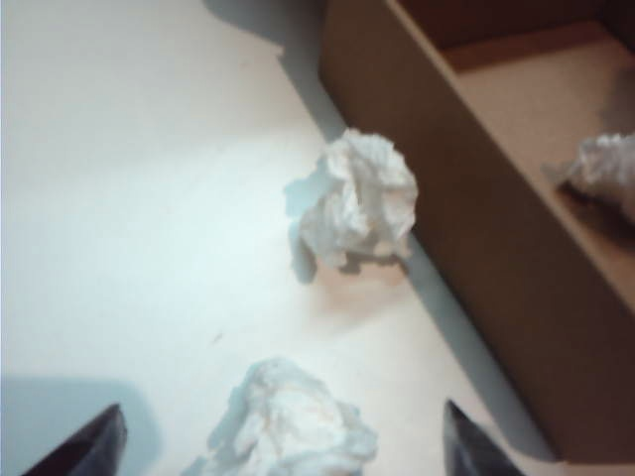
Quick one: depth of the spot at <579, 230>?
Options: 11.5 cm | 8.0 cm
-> 11.5 cm
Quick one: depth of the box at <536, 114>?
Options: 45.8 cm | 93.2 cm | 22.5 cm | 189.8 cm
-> 22.5 cm
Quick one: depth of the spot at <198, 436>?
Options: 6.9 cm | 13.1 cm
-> 13.1 cm
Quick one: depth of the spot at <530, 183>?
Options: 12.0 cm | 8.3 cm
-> 12.0 cm
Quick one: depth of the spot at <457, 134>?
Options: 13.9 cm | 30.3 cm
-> 13.9 cm
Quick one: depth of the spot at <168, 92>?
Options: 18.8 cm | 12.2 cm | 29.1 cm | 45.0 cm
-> 18.8 cm
